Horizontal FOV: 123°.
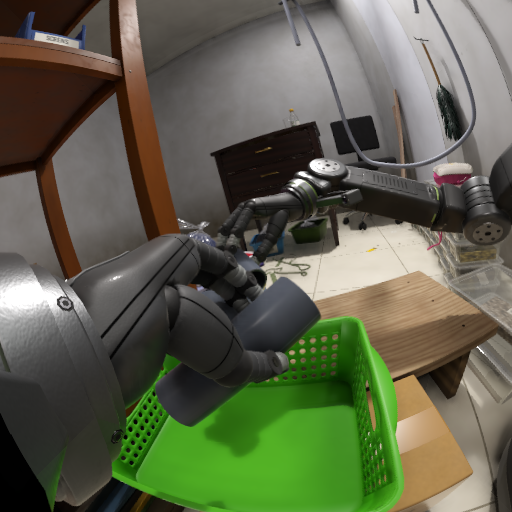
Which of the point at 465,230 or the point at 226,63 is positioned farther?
the point at 226,63

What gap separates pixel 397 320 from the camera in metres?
0.367

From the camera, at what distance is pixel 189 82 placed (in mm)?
2391

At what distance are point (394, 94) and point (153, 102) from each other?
294.8 cm

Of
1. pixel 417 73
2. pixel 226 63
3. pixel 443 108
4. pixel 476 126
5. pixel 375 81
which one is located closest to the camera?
pixel 476 126

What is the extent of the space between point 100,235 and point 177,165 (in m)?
1.372

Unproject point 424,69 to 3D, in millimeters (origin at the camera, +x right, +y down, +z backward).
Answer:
(852, -943, -724)

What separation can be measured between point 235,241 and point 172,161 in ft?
9.943

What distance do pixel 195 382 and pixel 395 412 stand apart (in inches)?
5.76

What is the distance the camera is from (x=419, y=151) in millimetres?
1234

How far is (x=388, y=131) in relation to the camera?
181.4 cm

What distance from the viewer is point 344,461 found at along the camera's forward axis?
0.170 meters

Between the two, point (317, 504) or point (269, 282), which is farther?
point (269, 282)

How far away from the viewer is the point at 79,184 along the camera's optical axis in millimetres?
1811

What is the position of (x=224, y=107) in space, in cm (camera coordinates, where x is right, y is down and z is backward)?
(-36.8, -173.4, -240.0)

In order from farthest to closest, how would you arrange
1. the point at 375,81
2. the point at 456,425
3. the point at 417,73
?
the point at 375,81 → the point at 417,73 → the point at 456,425

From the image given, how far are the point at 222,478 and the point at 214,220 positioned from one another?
2.884 metres

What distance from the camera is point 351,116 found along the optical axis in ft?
6.680

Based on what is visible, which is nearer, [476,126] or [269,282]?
[476,126]

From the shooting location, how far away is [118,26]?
283mm

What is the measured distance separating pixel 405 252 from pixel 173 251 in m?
1.210

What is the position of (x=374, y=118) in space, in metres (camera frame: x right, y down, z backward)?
(1.219, -1.415, -1.963)

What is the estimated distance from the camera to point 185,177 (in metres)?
2.862
